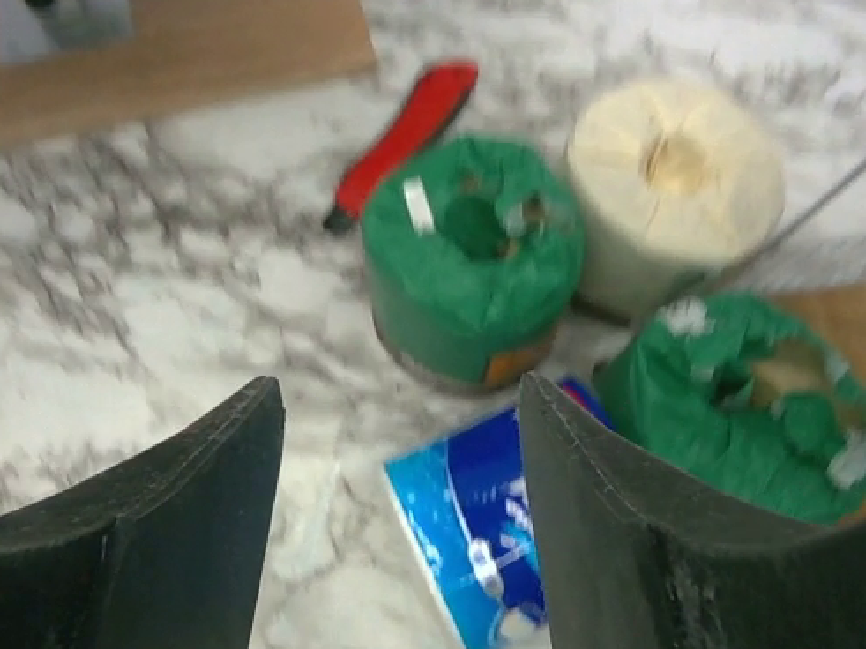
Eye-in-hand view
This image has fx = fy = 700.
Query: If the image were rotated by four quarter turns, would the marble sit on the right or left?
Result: left
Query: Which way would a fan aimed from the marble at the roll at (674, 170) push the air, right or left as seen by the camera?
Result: right
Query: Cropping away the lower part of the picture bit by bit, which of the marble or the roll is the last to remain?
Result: the roll
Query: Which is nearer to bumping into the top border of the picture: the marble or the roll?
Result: the roll
